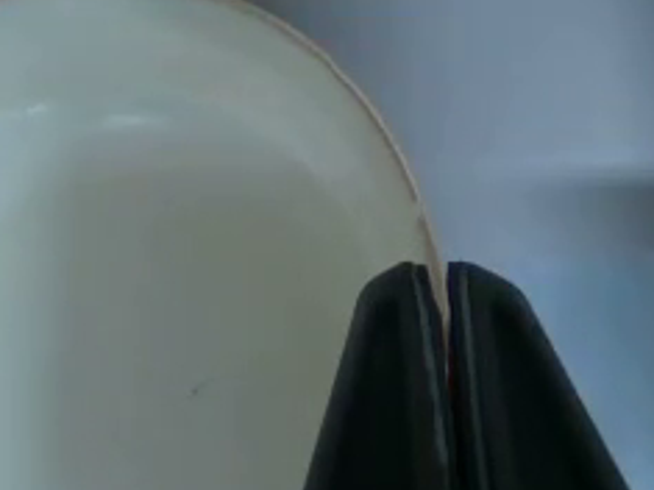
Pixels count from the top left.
Which has the lower depth value, point (616, 318) or point (29, 168)?
point (29, 168)
Is point (583, 229) out past 120cm from the camera? Return a boolean.
false
Depth of point (368, 26) from the viewer?
54.4cm
What's the camera depth reading for point (471, 59)?
52.7cm
In three-dimensional space, how far apart are point (368, 26) and point (583, 229)?
29.3cm
Work out how far point (43, 196) is from the camera's viewpoint.
18.1cm
